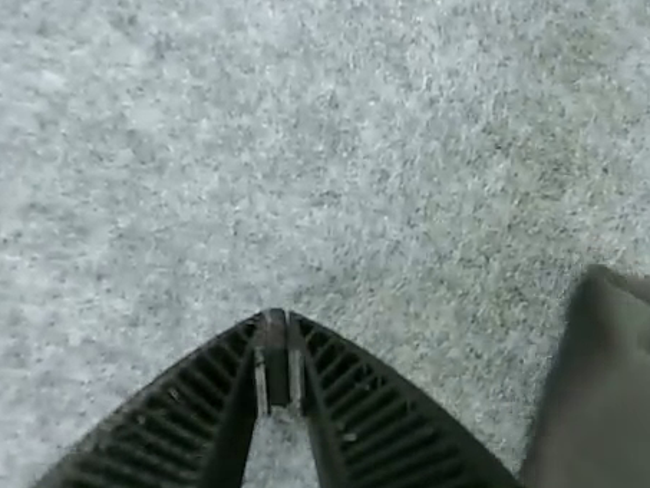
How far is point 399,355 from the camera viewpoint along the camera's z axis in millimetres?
141

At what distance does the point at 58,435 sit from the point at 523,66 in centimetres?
12.4

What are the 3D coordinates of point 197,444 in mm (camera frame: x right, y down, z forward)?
(-18, 28, 92)

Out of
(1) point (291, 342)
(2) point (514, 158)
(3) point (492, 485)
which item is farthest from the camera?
(2) point (514, 158)

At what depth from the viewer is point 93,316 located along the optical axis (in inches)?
5.08

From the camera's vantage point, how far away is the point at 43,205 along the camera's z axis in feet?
0.418

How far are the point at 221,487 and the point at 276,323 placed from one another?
0.119 feet

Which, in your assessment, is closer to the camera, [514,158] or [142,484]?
[142,484]

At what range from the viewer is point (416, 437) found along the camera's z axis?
0.093 metres

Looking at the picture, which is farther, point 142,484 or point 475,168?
point 475,168

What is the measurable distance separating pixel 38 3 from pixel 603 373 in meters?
0.139

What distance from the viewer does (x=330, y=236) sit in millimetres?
137

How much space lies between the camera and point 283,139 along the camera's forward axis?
135 mm

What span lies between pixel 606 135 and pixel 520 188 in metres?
0.025

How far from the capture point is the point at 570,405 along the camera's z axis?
143 millimetres

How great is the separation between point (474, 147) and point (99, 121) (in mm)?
79

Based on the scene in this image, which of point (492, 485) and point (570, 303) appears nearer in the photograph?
point (492, 485)

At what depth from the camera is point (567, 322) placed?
0.487 feet

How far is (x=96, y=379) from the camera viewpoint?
0.129m

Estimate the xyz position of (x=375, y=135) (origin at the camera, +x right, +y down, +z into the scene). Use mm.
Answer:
(11, -23, 138)

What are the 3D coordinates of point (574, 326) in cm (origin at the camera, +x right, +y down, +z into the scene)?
(5.6, 1.8, 14.8)

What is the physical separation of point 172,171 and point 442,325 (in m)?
0.066

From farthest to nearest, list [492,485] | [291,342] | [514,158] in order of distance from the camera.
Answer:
[514,158] → [291,342] → [492,485]
